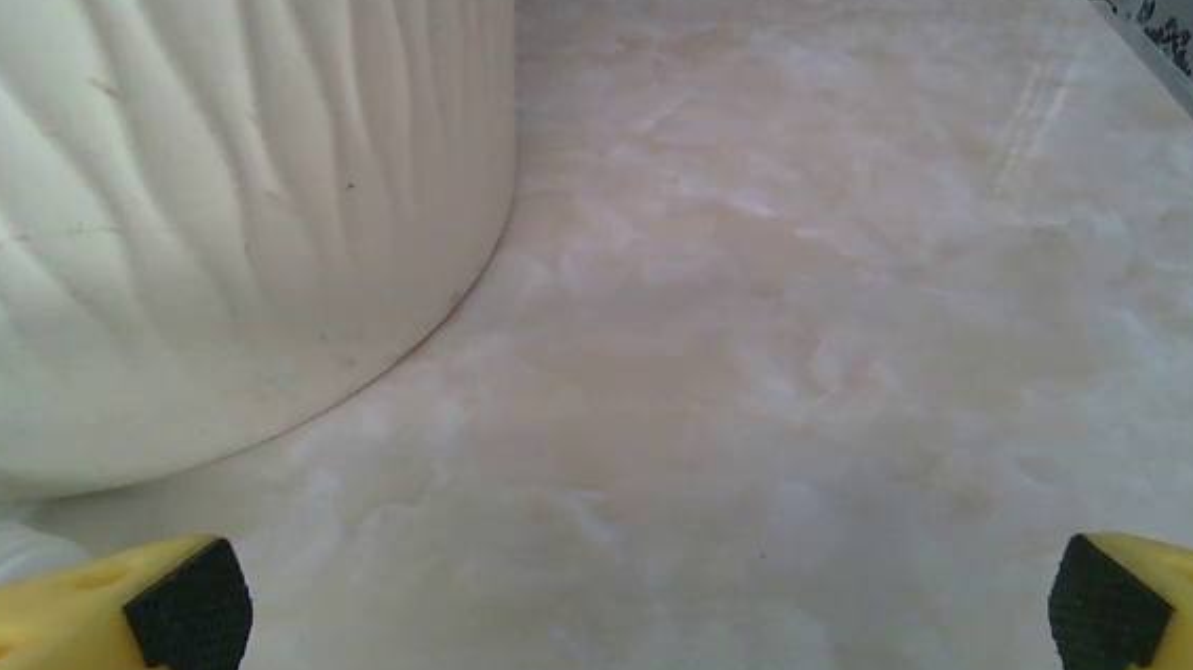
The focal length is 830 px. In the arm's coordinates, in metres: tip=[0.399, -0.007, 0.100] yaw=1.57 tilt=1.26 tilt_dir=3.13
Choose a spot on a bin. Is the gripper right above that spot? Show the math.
Bin: at (239, 108)
Where the gripper would land: below the picture
Error right in the picture ≈ -0.070 m
Error up in the picture ≈ 0.076 m
Picture right, in the arm's axes = (cos(yaw), sin(yaw)) = (cos(1.57), sin(1.57)) = (0.001, 1.000)
Picture up, in the arm's axes = (-sin(yaw), cos(yaw)) = (-1.000, 0.001)
Move = error right · picture right + error up · picture up = -0.070 · (0.001, 1.000) + 0.076 · (-1.000, 0.001) = (-0.076, -0.070) m
Target = tip + move = (0.399, -0.007) + (-0.076, -0.070) = (0.323, -0.077) m
Length of the move = √((-0.076)² + (-0.070)²) = 0.103 m
Lined up (within 0.02 m)? 0.103 ≥ 0.02, so no
